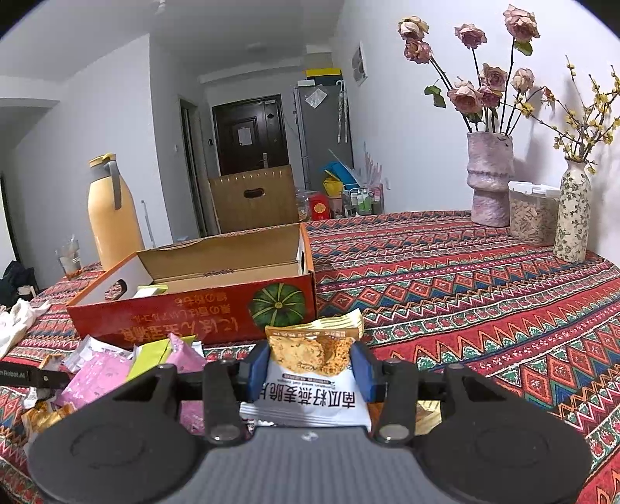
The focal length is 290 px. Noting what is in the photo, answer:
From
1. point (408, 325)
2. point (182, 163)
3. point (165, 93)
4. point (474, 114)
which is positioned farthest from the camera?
point (182, 163)

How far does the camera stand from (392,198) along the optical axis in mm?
1890

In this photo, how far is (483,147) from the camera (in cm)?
55.3

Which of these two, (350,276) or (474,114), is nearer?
(350,276)

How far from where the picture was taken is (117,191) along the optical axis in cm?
57.4

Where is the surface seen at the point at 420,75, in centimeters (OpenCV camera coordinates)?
(51.9, -97.5, 104.7)

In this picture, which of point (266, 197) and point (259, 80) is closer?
point (266, 197)

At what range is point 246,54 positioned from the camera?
10.754 ft

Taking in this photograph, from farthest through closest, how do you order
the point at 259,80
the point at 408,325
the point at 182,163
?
the point at 259,80 > the point at 182,163 > the point at 408,325

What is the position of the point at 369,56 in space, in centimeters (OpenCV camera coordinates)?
(43.4, -165.2, 163.2)

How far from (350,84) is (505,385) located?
302.2 centimetres

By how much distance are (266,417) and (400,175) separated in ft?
5.88

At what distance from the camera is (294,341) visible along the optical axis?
137 mm

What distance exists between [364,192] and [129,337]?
1.94 metres

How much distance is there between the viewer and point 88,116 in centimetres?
208.4

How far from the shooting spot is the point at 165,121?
2.57 meters

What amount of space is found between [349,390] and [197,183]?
405.3 centimetres

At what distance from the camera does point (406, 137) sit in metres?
1.43

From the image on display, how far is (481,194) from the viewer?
620mm

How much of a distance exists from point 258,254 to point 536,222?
56.1 cm

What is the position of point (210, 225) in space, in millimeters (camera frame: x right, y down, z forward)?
(-1506, -815, 4110)

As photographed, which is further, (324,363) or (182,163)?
(182,163)

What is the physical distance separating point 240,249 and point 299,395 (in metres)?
0.41
